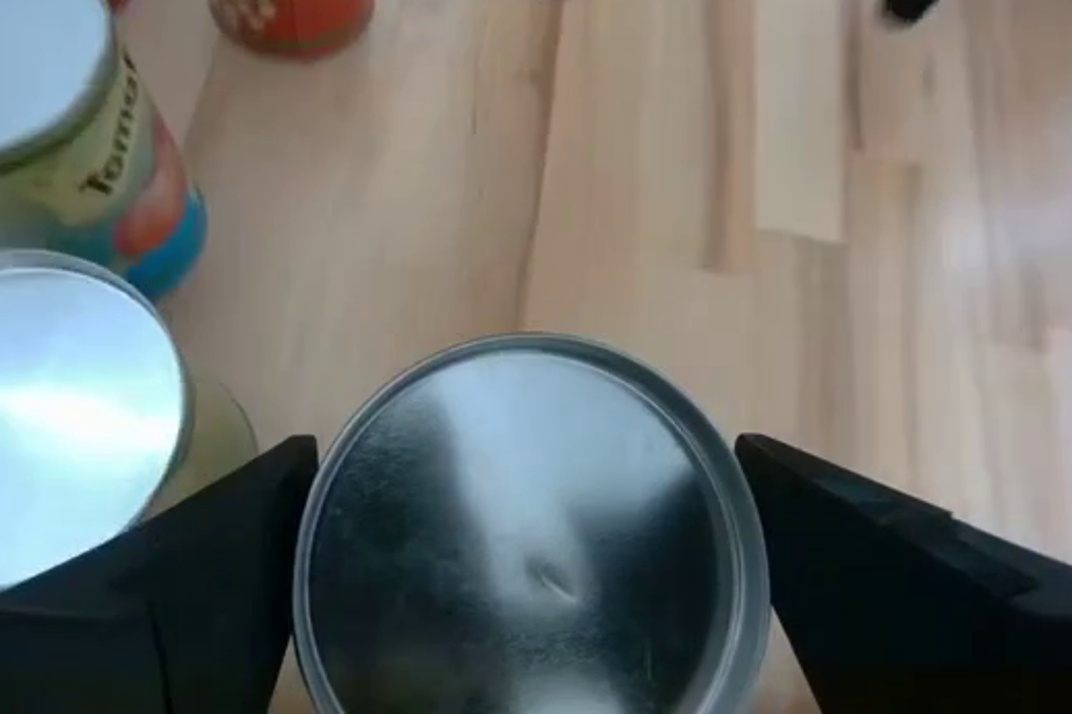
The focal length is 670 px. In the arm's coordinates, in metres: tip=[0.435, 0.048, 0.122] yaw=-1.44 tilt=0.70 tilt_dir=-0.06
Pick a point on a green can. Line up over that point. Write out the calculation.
Green can: at (526, 526)
Spot straight below the gripper: (535, 459)
Gap right in the image: about -0.005 m
Gap up in the image: about -0.012 m
Image right, in the arm's axes = (cos(yaw), sin(yaw)) = (cos(-1.44), sin(-1.44)) = (0.130, -0.991)
Image up, in the arm's axes = (-sin(yaw), cos(yaw)) = (0.991, 0.130)
Move = gap right * image right + gap up * image up = -0.005 * (0.130, -0.991) + (-0.012) * (0.991, 0.130) = (-0.013, 0.003) m
Target = tip + move = (0.435, 0.048) + (-0.013, 0.003) = (0.422, 0.051) m
Length of the move = sqrt((-0.013)^2 + 0.003^2) = 0.013 m
Lined up to begin with (within 0.02 m)? 0.013 < 0.02, so yes
